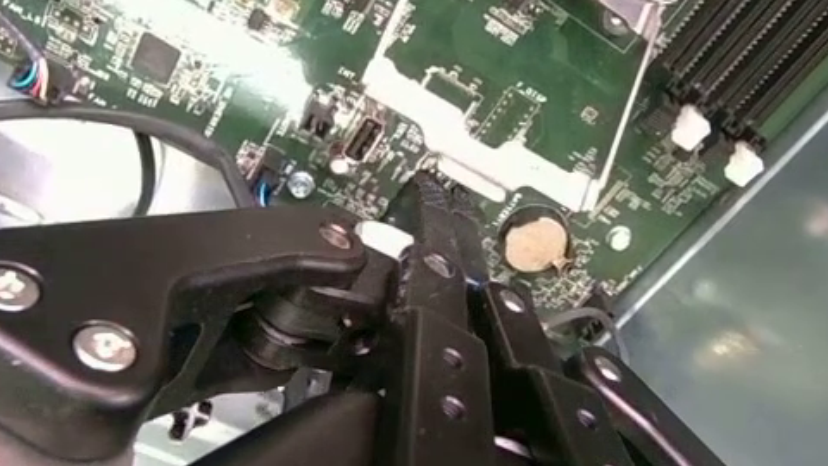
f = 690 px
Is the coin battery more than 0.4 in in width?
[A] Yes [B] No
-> [A]
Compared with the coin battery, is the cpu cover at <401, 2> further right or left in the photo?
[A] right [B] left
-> [B]
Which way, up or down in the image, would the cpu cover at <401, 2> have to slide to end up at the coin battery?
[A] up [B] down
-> [B]
